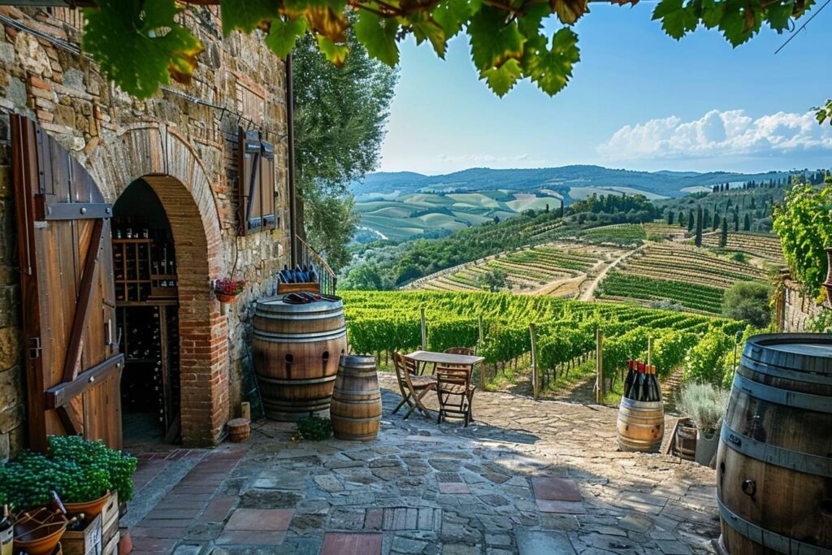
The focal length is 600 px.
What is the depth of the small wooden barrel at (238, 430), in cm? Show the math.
Opposite edges: (238, 417), (238, 442)
Physical size: about 21.9 cm
Apparent size = 442 - 417 = 25 px
Depth = focal length * physical size / apparent size = 600 * 21.9 / 25 = 525.6 cm
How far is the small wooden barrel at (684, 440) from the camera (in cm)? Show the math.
Opposite edges: (687, 421), (684, 459)
Physical size: about 35.2 cm
Apparent size = sqrt((687 - 684)^2 + (459 - 421)^2) = 38 px
Depth = focal length * physical size / apparent size = 600 * 35.2 / 38 = 555.8 cm
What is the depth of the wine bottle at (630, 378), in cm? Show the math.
Opposite edges: (633, 359), (626, 397)
Physical size: about 36.3 cm
Apparent size = sqrt((633 - 626)^2 + (397 - 359)^2) = 39 px
Depth = focal length * physical size / apparent size = 600 * 36.3 / 39 = 558.5 cm
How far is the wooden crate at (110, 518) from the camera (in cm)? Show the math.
Opposite edges: (115, 491), (102, 545)
Physical size: about 23.9 cm
Apparent size = sqrt((115 - 102)^2 + (545 - 491)^2) = 56 px
Depth = focal length * physical size / apparent size = 600 * 23.9 / 56 = 256.1 cm
